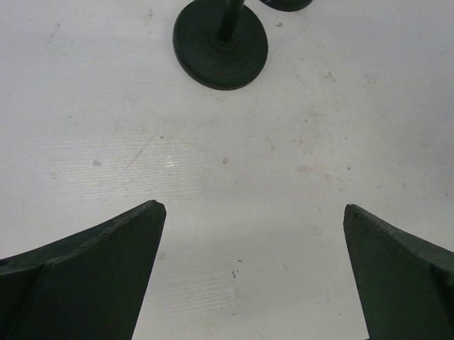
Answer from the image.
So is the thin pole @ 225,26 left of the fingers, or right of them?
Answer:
left
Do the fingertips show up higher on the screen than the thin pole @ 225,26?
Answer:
no
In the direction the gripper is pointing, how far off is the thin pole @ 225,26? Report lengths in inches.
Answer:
10 in
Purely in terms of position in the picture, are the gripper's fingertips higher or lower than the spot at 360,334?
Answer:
higher
